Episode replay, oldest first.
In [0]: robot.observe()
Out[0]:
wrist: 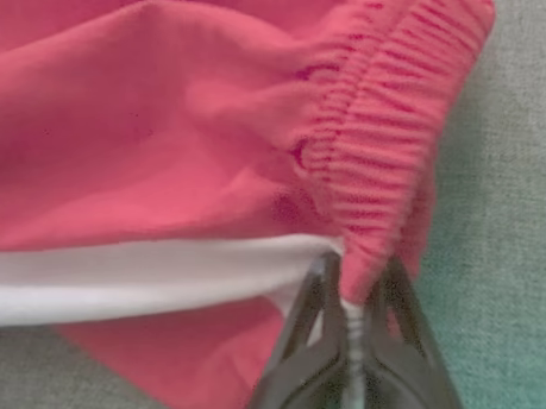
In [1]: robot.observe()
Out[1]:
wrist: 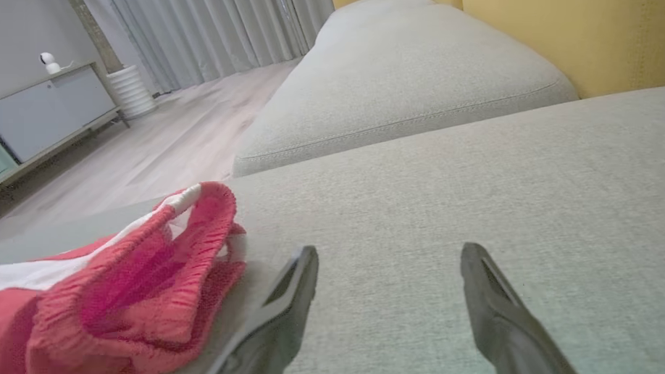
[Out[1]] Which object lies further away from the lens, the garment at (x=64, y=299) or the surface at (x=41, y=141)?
surface at (x=41, y=141)
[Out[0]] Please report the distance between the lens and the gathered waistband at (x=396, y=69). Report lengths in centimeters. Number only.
10.2
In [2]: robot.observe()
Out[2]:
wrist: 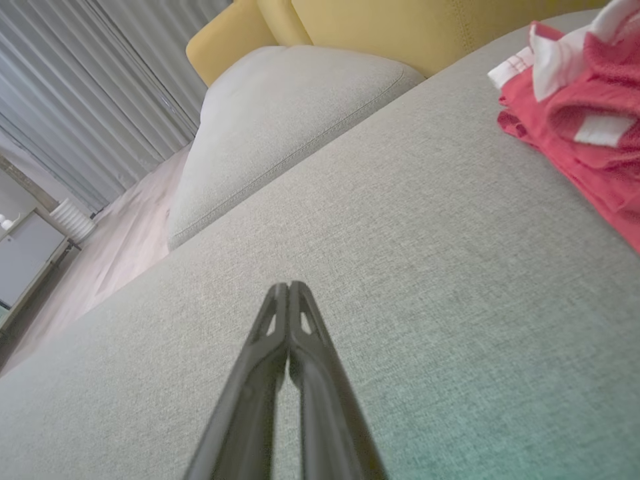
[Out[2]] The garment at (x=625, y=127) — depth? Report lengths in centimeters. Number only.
14.6
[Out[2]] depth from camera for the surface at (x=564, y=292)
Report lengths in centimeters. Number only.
14.0
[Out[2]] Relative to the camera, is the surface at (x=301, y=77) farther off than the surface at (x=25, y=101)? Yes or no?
No.
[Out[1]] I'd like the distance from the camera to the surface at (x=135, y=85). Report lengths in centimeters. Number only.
311.2
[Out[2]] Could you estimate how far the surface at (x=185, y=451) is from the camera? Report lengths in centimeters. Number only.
16.5
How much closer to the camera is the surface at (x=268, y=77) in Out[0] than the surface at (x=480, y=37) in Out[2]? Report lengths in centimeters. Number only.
38.0
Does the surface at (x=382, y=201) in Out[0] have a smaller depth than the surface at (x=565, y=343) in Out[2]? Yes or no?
Yes.
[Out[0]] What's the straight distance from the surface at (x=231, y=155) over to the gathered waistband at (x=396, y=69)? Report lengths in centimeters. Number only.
3.6
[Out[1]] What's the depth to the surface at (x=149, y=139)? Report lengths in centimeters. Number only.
239.9
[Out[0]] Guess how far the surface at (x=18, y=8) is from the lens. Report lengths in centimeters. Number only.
14.9
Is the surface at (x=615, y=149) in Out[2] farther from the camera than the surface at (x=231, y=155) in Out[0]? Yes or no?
Yes.
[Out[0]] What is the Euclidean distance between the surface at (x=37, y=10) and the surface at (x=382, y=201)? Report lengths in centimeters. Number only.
10.2
